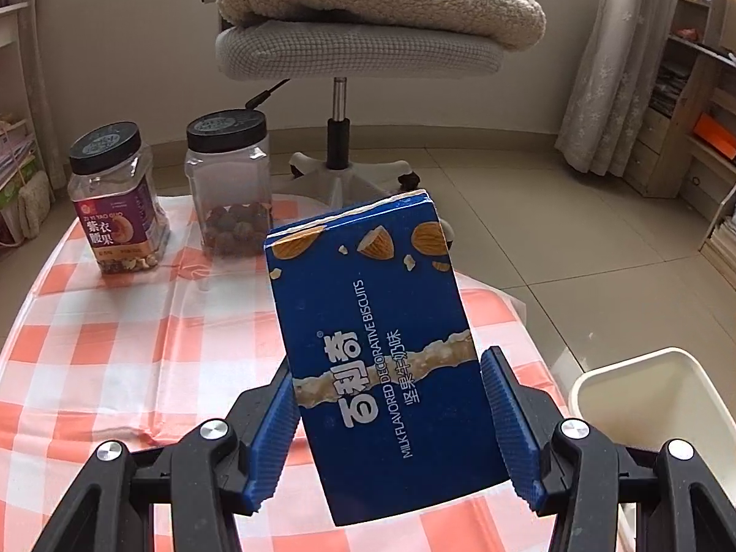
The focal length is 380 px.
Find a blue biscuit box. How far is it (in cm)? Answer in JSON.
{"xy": [373, 323], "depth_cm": 10.6}
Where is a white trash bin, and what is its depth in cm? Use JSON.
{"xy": [646, 400], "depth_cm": 40.0}
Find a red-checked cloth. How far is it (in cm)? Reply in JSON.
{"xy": [132, 359], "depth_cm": 29.9}
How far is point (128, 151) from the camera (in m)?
0.315
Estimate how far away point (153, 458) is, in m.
0.069
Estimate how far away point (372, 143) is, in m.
1.330
